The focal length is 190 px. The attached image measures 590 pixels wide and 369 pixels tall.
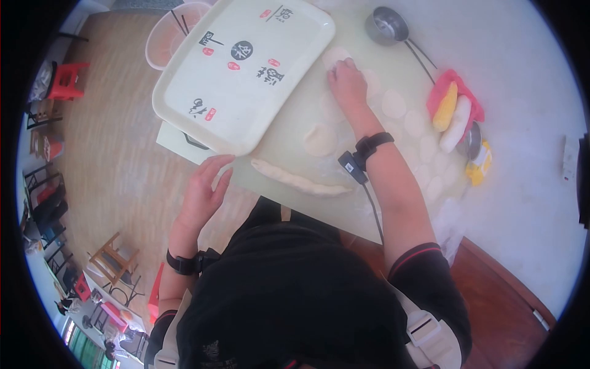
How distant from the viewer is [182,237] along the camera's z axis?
0.256 metres

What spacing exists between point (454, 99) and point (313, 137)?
47.0 centimetres

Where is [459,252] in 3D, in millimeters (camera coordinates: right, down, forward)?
(544, 253, 463)

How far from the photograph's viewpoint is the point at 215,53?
1.013ft

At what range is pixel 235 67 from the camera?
12.88 inches

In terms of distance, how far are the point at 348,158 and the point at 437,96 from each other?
1.317ft

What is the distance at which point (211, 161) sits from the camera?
287mm

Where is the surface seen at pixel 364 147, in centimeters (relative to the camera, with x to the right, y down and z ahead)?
(10.2, -5.8, 31.5)

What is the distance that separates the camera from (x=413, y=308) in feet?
0.483

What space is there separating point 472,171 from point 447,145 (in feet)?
0.671

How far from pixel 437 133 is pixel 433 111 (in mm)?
71

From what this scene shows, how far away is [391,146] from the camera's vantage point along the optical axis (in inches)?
12.16

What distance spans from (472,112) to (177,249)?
868 mm

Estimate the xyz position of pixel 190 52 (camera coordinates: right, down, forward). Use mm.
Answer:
(-256, -286, 290)

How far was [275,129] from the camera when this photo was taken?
0.388 metres

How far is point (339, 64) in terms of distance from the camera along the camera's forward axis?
12.97 inches

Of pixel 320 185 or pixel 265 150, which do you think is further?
pixel 320 185

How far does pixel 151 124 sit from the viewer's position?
0.891 metres

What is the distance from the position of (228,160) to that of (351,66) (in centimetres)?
29.8
